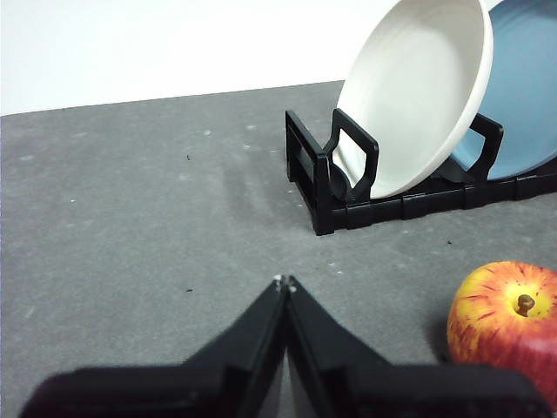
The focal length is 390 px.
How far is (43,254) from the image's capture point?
0.346 meters

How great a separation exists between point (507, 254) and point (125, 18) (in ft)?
2.175

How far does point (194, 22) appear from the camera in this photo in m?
0.690

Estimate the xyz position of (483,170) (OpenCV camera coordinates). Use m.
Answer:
(0.190, -0.038, 0.380)

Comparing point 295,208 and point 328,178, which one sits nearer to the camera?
point 328,178

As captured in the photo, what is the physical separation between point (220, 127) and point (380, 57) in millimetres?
266

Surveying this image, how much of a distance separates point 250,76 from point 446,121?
0.513m

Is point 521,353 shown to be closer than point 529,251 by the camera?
Yes

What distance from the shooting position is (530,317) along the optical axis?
191 mm

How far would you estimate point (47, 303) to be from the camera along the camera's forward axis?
0.296m

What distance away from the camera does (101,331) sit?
272mm

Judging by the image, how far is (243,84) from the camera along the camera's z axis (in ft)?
2.513

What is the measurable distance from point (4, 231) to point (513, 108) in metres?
0.513

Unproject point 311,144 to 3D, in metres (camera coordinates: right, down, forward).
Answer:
(0.022, -0.056, 0.339)

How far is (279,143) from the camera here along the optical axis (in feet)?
1.772

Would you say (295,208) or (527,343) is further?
(295,208)

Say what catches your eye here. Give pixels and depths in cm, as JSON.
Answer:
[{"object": "white plate", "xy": [415, 92], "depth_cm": 37.8}, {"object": "black plate rack", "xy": [324, 187], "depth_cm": 33.8}, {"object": "light blue plate", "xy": [522, 86], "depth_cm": 39.7}, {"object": "red apple", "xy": [509, 314], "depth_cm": 19.1}]

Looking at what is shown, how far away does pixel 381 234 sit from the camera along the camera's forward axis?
0.357 meters
